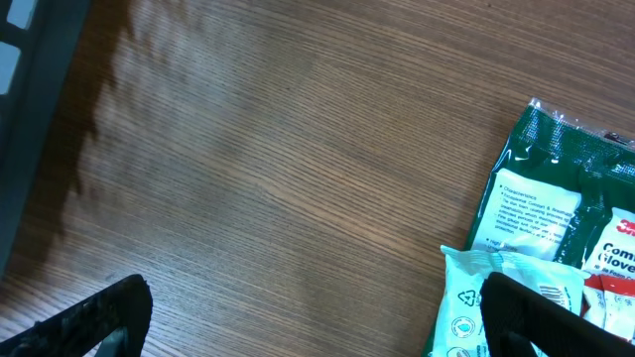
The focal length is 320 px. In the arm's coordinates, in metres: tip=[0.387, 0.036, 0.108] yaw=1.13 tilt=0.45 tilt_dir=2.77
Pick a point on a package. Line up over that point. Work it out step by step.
Package: pixel (554, 279)
Spot straight below the gripper: (323, 228)
Error right in the image ≈ 0.137 m
Error up in the image ≈ -0.025 m
Image right, in the arm's axes = (cos(yaw), sin(yaw)) = (cos(1.13), sin(1.13)) = (0.427, 0.904)
Image up, in the arm's axes = (-sin(yaw), cos(yaw)) = (-0.904, 0.427)
Move = error right × image right + error up × image up = 0.137 × (0.427, 0.904) + (-0.025) × (-0.904, 0.427) = (0.081, 0.113) m
Goal = tip + move = (0.387, 0.036) + (0.081, 0.113) = (0.468, 0.149) m
Length of the move = √(0.081² + 0.113²) = 0.139 m
Already lined up (within 0.02 m)? 0.139 ≥ 0.02, so no
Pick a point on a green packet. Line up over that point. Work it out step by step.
Green packet: pixel (557, 206)
Spot straight below the gripper: (323, 228)
Error right in the image ≈ 0.147 m
Error up in the image ≈ 0.017 m
Image right, in the arm's axes = (cos(yaw), sin(yaw)) = (cos(1.13), sin(1.13)) = (0.427, 0.904)
Image up, in the arm's axes = (-sin(yaw), cos(yaw)) = (-0.904, 0.427)
Move = error right × image right + error up × image up = 0.147 × (0.427, 0.904) + 0.017 × (-0.904, 0.427) = (0.047, 0.140) m
Goal = tip + move = (0.387, 0.036) + (0.047, 0.140) = (0.434, 0.176) m
Length of the move = √(0.047² + 0.140²) = 0.148 m
Already lined up (within 0.02 m)? 0.148 ≥ 0.02, so no
